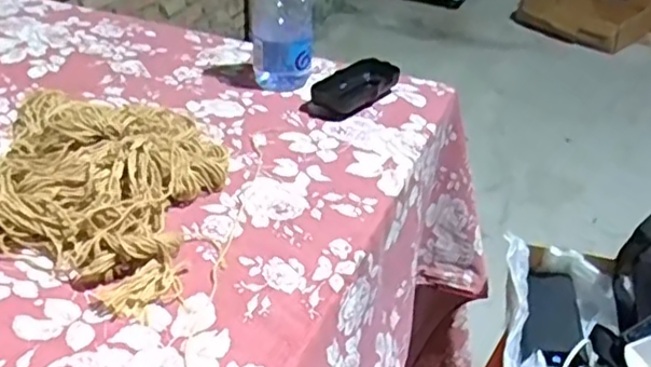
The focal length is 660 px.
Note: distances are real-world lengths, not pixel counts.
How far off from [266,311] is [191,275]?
67 mm

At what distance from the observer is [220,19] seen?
247.8 cm

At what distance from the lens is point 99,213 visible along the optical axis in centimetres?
49.6

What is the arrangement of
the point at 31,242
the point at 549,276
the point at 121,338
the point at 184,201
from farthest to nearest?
the point at 549,276 > the point at 184,201 > the point at 31,242 > the point at 121,338

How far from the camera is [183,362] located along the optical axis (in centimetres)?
42.2

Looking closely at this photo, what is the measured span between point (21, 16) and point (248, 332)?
2.142 feet

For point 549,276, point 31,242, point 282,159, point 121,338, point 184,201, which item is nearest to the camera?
point 121,338

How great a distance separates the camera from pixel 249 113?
2.279 feet

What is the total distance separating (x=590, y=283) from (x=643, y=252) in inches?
3.05

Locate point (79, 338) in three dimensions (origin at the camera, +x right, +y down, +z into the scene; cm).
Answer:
(-16.2, 10.2, 43.6)

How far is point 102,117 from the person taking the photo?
21.96 inches

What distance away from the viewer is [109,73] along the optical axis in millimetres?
759

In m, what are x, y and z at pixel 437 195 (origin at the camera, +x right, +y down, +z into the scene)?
(0.136, 0.015, 0.807)

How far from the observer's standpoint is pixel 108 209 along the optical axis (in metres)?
0.500

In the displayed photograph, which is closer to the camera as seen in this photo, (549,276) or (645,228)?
(645,228)

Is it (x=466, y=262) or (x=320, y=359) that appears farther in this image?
(x=466, y=262)

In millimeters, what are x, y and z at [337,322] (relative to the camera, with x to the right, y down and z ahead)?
(9, 102, 486)

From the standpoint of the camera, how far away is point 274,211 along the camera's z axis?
553mm

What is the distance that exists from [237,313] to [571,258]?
528 mm

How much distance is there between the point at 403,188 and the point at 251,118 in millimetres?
184

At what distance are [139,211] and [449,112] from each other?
1.244 feet

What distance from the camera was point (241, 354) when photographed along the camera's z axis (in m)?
0.430

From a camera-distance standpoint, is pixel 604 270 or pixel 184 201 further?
pixel 604 270
